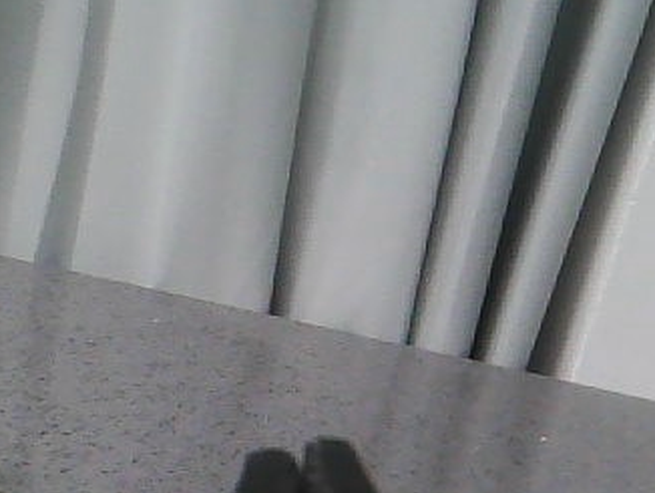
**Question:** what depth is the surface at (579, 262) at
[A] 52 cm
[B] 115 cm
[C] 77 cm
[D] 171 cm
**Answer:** [C] 77 cm

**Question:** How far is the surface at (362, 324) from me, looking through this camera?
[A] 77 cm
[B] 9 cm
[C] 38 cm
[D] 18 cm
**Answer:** [A] 77 cm

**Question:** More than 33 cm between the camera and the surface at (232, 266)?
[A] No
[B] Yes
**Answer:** [B] Yes

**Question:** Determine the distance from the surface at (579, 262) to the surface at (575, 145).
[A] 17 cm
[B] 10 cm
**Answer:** [B] 10 cm

